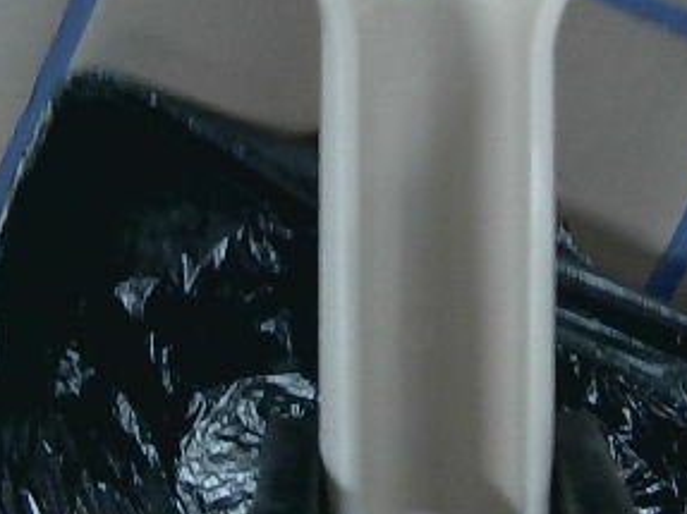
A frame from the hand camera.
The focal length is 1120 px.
[request] How far does the camera sit from the spot at x=94, y=453?
[reply] Approximately 381 millimeters
[request] distance from camera to the spot at x=259, y=204?
[reply] Approximately 382 millimeters
[request] quick q: the spot at x=187, y=491 under 310 millimeters from the cam? True or false?
[reply] False
[request] Where along the depth axis is the spot at x=412, y=132, counting from the camera?
[reply] Approximately 148 millimeters
[request] How far is the spot at x=573, y=58 to the spot at x=412, y=132?
[reply] Approximately 271 millimeters
[request] Camera distance of the spot at x=295, y=292?
[reply] Approximately 380 millimeters
